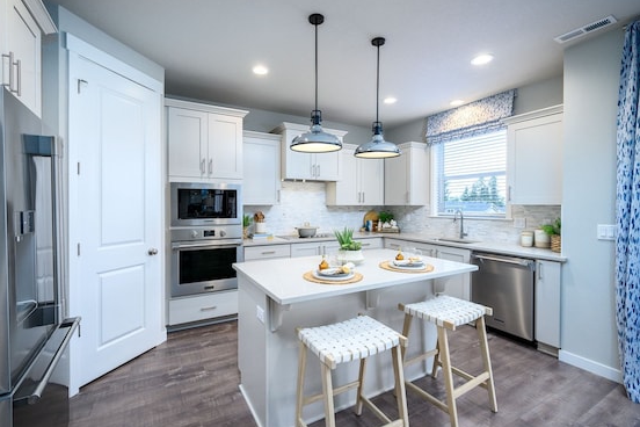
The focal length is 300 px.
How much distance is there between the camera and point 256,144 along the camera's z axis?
13.0 feet

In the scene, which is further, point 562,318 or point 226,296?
point 226,296

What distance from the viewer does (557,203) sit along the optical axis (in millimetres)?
2960

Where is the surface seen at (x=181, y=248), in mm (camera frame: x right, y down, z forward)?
(-1467, 368, 3156)

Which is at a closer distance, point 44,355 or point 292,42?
point 44,355

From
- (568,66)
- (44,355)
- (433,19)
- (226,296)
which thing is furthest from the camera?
(226,296)

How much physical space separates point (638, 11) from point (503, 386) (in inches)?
111

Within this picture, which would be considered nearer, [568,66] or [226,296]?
[568,66]

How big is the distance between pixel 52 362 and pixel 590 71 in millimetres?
3978

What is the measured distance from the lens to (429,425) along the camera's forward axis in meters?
1.92

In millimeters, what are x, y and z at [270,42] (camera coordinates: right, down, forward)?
(-414, -1419, 2458)

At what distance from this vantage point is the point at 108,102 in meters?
2.34

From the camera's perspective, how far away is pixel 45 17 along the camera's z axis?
1618 millimetres

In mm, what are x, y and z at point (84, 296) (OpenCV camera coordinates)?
(-1744, 608, 2193)

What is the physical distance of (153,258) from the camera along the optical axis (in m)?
2.79

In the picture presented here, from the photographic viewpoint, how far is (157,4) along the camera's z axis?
77.5 inches

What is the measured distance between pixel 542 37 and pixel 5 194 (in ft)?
11.3

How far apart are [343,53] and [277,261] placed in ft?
6.24

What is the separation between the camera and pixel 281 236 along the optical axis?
4.38 meters

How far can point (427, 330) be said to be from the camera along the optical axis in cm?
248

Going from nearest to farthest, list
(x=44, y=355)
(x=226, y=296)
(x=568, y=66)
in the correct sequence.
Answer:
(x=44, y=355)
(x=568, y=66)
(x=226, y=296)

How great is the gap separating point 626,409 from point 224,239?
3529mm

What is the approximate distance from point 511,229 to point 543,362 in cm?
152
